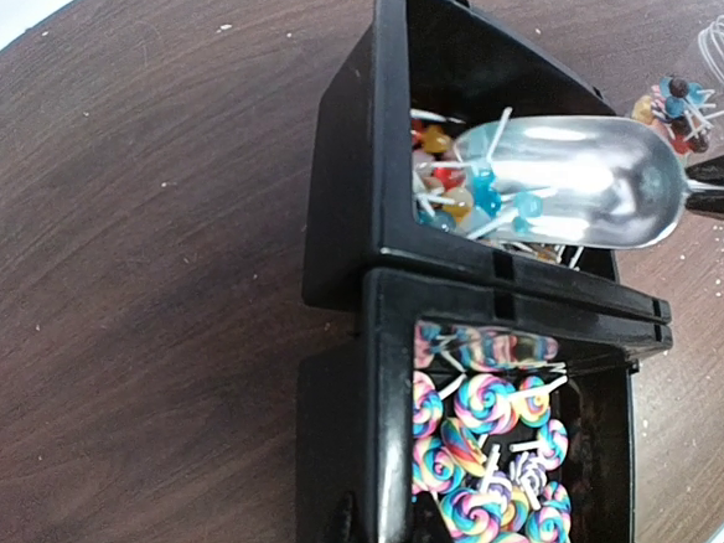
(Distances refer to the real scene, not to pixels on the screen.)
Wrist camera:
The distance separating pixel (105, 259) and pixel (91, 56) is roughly 19.9 centimetres.
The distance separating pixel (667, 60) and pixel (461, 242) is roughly 38.8 centimetres.
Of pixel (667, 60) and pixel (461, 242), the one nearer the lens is pixel (461, 242).
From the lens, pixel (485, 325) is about 9.2 centimetres away.
